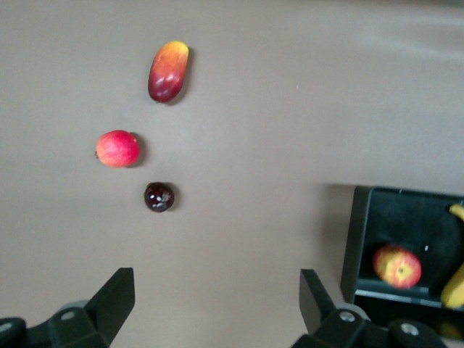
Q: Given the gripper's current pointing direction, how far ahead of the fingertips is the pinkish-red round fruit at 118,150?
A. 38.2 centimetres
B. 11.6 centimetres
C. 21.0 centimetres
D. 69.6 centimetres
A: A
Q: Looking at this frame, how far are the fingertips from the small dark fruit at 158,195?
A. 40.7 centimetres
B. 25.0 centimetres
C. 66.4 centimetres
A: A
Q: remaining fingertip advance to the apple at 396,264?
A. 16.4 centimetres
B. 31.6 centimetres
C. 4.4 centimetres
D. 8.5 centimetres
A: B
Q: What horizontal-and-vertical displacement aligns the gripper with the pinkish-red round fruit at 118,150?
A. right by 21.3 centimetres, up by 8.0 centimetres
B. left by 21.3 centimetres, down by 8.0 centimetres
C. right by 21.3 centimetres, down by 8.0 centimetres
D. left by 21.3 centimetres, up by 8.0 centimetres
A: D
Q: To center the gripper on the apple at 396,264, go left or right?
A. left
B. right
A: B
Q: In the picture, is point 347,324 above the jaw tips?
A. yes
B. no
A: B
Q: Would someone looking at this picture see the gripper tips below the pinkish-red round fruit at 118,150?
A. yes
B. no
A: A
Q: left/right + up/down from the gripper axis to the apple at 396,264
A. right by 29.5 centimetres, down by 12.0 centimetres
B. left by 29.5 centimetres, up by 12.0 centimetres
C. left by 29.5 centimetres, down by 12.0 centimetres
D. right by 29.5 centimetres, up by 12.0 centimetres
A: A
